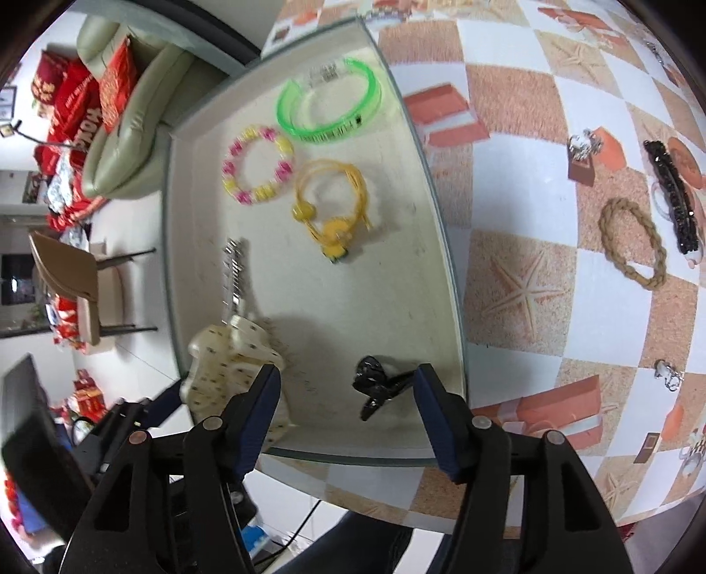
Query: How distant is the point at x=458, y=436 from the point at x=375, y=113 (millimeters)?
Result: 184 millimeters
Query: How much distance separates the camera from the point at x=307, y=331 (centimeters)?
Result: 17.6 centimeters
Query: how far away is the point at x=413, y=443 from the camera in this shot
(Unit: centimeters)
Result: 13.9 centimeters
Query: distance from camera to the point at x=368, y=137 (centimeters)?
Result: 15.2 centimeters
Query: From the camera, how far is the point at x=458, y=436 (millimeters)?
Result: 71 millimeters
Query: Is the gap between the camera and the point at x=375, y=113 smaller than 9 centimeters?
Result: Nope
